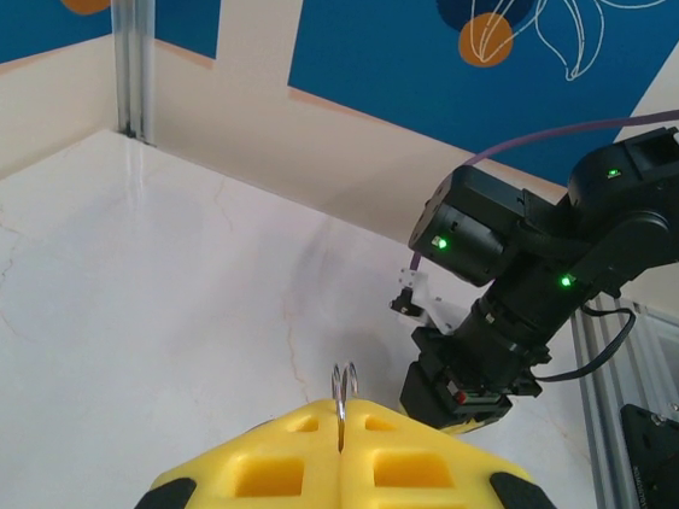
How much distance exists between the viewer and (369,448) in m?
0.07

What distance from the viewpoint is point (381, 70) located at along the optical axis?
1.986 ft

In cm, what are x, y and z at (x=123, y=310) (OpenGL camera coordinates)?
(-20.7, -5.4, -45.2)

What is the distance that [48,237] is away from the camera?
500mm

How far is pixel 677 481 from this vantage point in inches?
15.92

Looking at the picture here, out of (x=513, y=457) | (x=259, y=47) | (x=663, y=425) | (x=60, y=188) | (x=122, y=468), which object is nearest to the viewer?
(x=122, y=468)

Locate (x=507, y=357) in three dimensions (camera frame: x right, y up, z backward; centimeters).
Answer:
(11.8, -7.3, -33.6)

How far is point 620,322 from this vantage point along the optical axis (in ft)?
2.07

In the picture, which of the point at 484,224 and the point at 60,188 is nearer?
the point at 484,224

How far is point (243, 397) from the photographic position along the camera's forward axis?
0.41m

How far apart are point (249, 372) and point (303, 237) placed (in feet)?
0.72

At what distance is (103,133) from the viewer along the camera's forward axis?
0.68 meters

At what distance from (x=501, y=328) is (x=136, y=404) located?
11.49 inches

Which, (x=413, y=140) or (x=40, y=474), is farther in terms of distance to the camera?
(x=413, y=140)

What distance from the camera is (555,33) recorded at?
1.731ft

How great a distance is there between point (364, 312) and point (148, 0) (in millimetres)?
515

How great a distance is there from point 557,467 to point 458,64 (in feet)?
1.49

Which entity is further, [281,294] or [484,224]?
[281,294]

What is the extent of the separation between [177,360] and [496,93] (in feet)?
1.55

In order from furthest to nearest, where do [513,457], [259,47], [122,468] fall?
[259,47], [513,457], [122,468]

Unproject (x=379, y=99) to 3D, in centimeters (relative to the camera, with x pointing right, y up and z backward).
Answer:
(5.3, 20.5, -62.6)

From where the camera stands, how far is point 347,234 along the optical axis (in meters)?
0.64

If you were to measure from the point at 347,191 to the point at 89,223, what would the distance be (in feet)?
1.16
